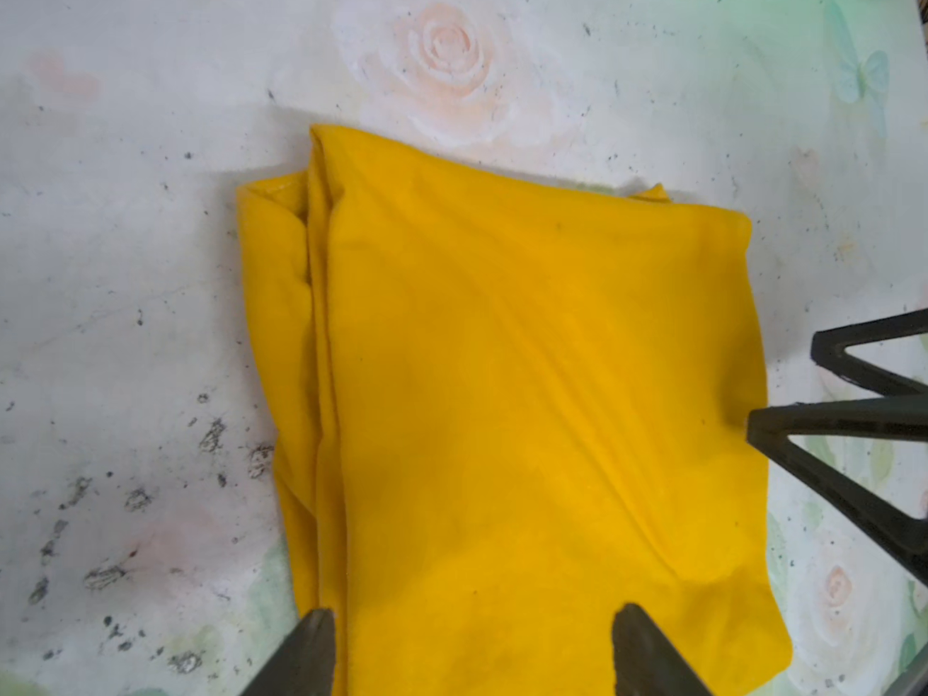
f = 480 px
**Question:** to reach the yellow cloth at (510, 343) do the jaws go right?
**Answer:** Yes

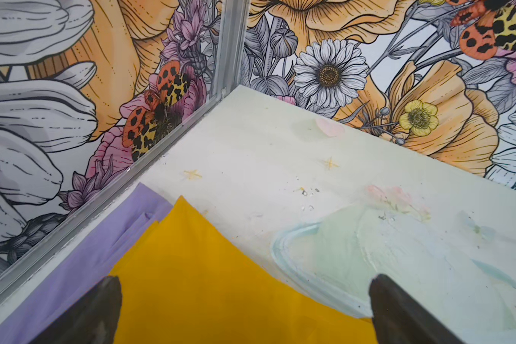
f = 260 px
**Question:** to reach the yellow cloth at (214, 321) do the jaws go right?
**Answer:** No

